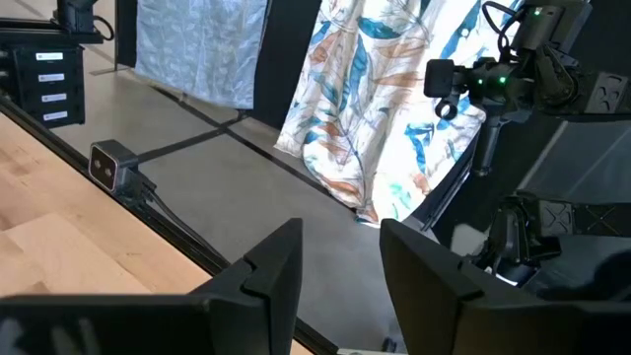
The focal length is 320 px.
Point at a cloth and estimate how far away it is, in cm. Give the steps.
Position in the image: (200, 35)
Edge pixels: (137, 49), (257, 54)
Span in pixels = sqrt((257 - 137)^2 + (54 - 49)^2) = 120 px
Physical span: about 92.2 cm
Depth = focal length * physical span / span in pixels = 320 * 92.2 / 120 = 245.9 cm
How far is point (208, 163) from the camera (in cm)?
200.7
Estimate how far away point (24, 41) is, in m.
0.569
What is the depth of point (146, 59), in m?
2.505
